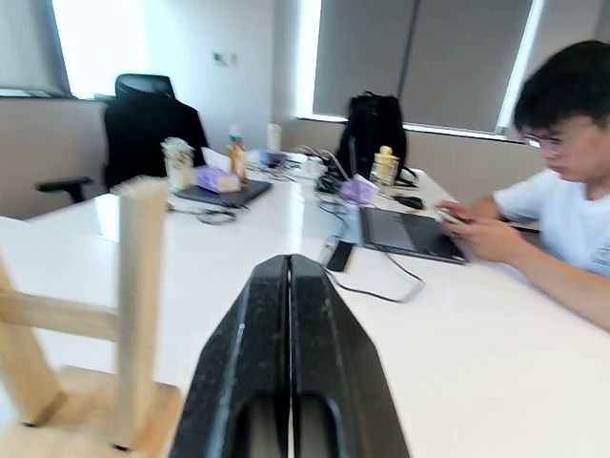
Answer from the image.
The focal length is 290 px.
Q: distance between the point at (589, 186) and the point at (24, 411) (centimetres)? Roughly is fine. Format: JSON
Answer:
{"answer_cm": 98}
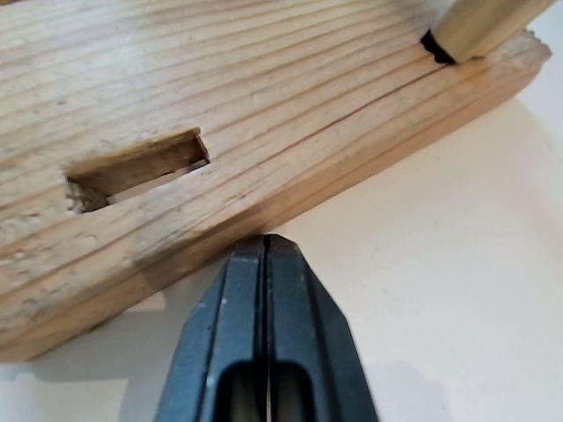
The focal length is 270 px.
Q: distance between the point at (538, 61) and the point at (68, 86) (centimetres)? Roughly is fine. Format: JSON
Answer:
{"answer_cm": 21}
